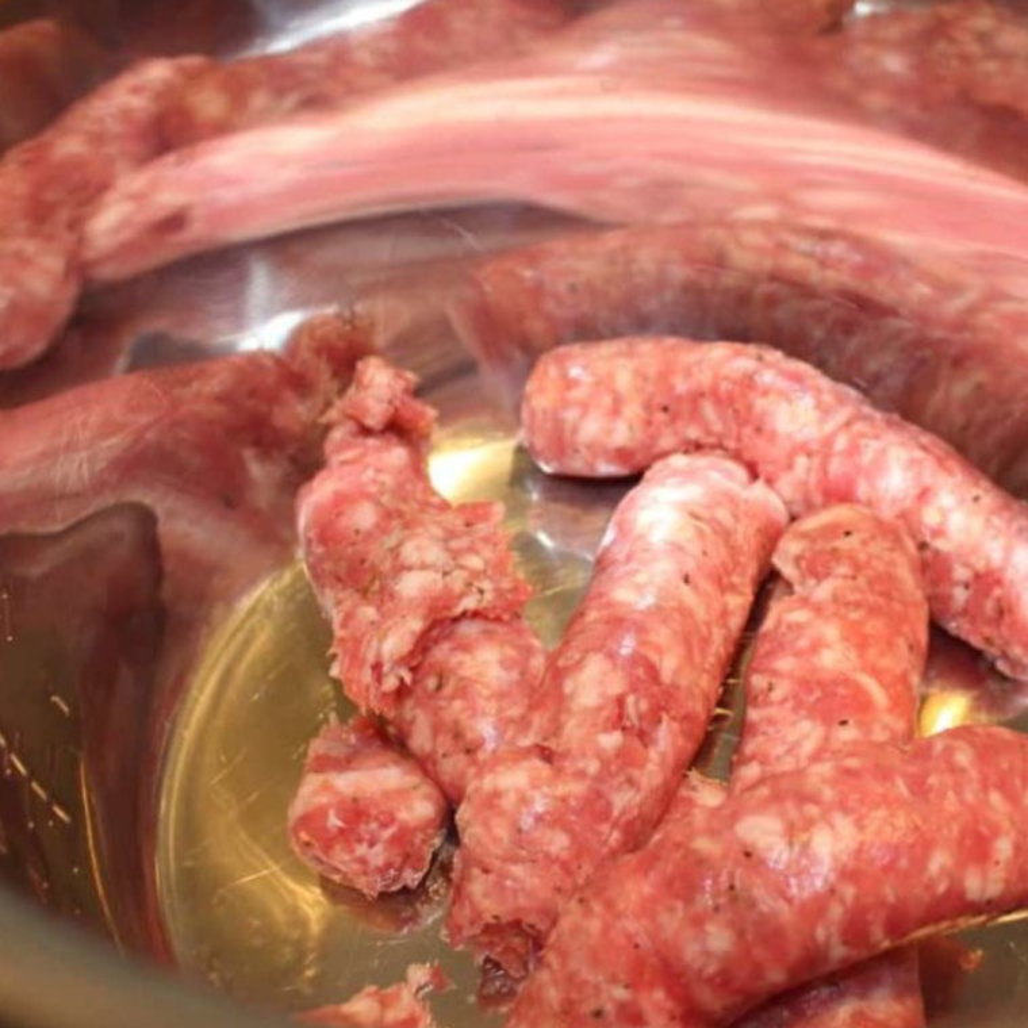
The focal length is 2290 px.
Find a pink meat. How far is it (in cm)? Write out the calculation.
Location: (614, 701)
Opposite edges: (484, 948), (736, 465)
Size in pixels = sqrt((736 - 484)^2 + (948 - 465)^2) = 545 px
True size ≈ 9.5 cm
Depth = focal length * true size / size in pixels = 2290 * 9.5 / 545 = 39.9 cm
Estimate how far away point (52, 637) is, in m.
0.430
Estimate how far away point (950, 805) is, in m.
0.365
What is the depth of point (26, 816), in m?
0.395
